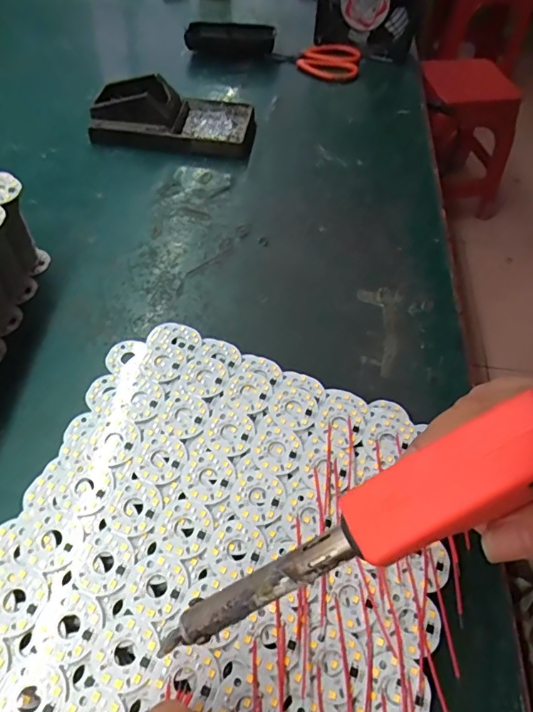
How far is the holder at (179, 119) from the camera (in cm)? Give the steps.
Edges: (90, 108), (256, 126)
Physical size: about 17.1 cm
Size in pixels = sqrt((256 - 90)^2 + (126 - 108)^2) = 167 px
Focal length: about 490 px
Distance from the camera = focal length * physical size / size in pixels = 490 * 17.1 / 167 = 50.2 cm
